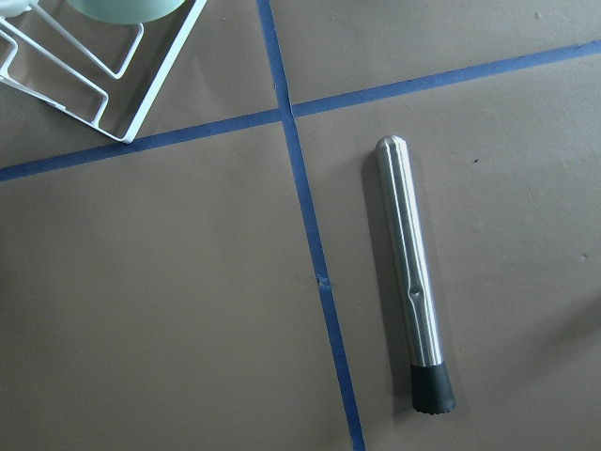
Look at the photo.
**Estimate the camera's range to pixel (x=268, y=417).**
~345 mm

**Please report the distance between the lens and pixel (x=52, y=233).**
~337 mm

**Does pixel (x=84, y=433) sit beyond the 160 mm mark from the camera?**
yes

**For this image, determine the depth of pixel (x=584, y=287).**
~345 mm

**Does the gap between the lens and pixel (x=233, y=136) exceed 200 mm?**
yes

